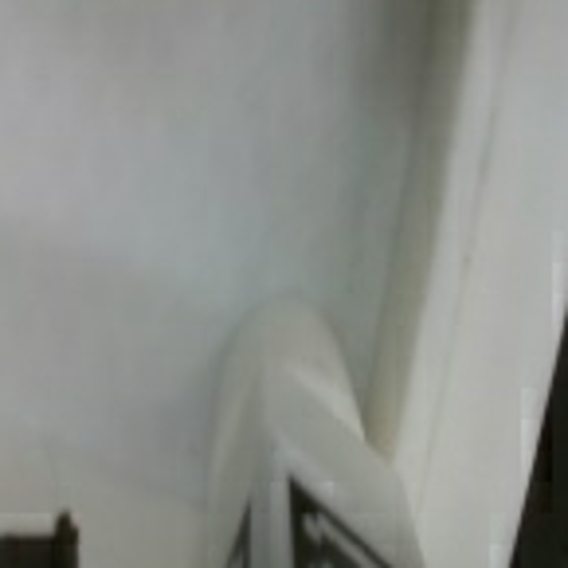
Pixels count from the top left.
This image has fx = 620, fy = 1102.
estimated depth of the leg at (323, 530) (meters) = 0.08
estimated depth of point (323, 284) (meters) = 0.15
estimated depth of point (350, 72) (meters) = 0.14
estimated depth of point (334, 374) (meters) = 0.13
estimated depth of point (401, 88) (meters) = 0.14
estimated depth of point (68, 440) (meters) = 0.15
